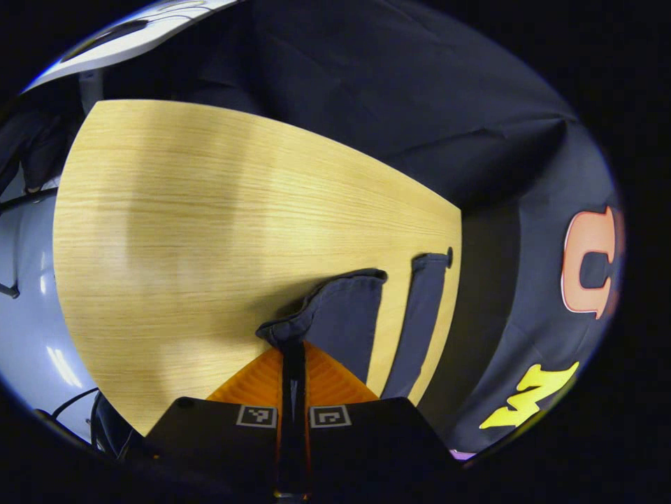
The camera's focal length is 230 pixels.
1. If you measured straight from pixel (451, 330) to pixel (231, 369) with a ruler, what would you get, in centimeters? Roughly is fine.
Roughly 68 cm in a straight line.
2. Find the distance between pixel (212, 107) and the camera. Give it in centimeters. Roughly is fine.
Roughly 12 cm from the viewpoint.
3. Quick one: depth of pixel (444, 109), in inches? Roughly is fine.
The depth is 18 in.
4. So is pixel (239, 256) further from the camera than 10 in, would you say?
No
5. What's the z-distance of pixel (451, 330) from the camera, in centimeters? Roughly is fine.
Roughly 61 cm.
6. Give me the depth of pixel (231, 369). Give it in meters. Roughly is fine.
I'd estimate 0.14 m.
